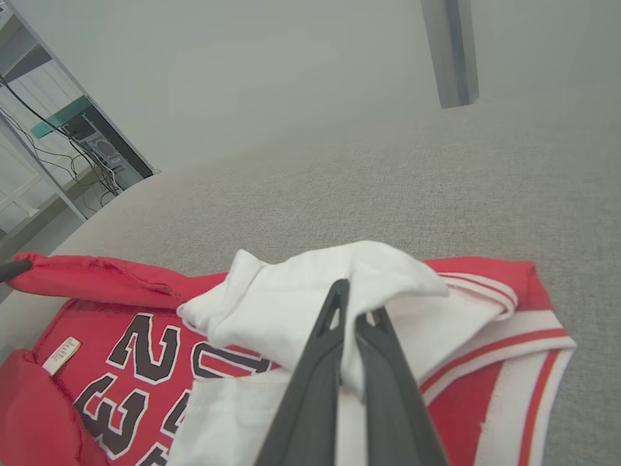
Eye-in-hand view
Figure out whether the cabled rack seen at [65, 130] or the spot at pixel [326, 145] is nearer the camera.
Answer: spot at pixel [326, 145]
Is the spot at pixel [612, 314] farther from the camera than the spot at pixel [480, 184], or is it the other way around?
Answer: spot at pixel [480, 184]
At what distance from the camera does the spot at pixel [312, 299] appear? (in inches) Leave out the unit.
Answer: 5.0
